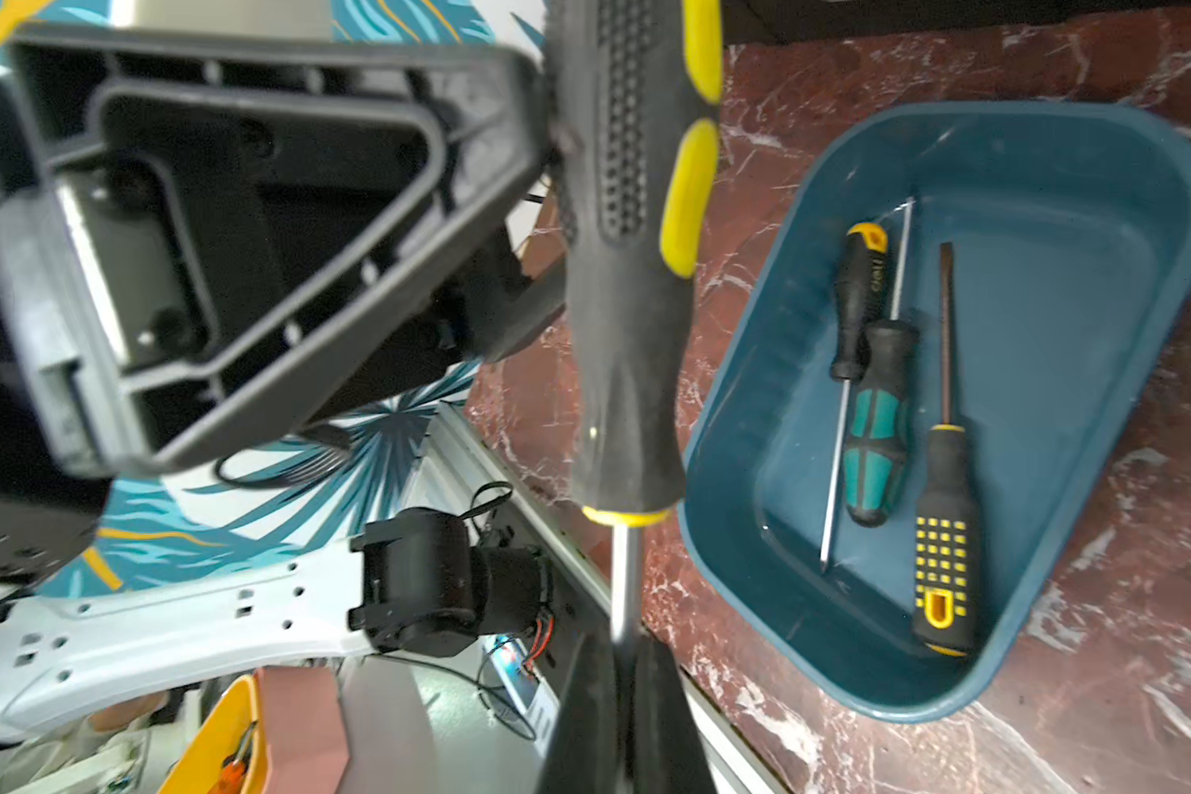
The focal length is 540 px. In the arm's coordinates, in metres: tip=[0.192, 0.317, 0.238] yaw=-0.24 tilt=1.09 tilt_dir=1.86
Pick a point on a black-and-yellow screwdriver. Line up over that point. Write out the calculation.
Black-and-yellow screwdriver: at (947, 573)
Spot straight below the gripper: (963, 638)
Gap right in the picture ≈ -0.001 m
Gap up in the picture ≈ 0.024 m
Picture right, in the arm's axes = (cos(yaw), sin(yaw)) = (cos(-0.24), sin(-0.24)) = (0.971, -0.238)
Picture up, in the arm's axes = (-sin(yaw), cos(yaw)) = (0.238, 0.971)
Move = gap right * picture right + gap up * picture up = -0.001 * (0.971, -0.238) + 0.024 * (0.238, 0.971) = (0.005, 0.024) m
Goal = tip + move = (0.192, 0.317) + (0.005, 0.024) = (0.197, 0.341) m
Distance to move = sqrt(0.005^2 + 0.024^2) = 0.025 m
Lined up already (within 0.02 m)? 0.025 >= 0.02, so no
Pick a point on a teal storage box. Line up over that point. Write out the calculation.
Teal storage box: at (1069, 195)
Spot straight below the gripper: (963, 638)
Gap right in the picture ≈ 0.081 m
Gap up in the picture ≈ 0.175 m
Picture right, in the arm's axes = (cos(yaw), sin(yaw)) = (cos(-0.24), sin(-0.24)) = (0.971, -0.238)
Picture up, in the arm's axes = (-sin(yaw), cos(yaw)) = (0.238, 0.971)
Move = gap right * picture right + gap up * picture up = 0.081 * (0.971, -0.238) + 0.175 * (0.238, 0.971) = (0.120, 0.151) m
Goal = tip + move = (0.192, 0.317) + (0.120, 0.151) = (0.312, 0.468) m
Distance to move = sqrt(0.120^2 + 0.151^2) = 0.193 m
Lined up already (within 0.02 m)? 0.193 >= 0.02, so no
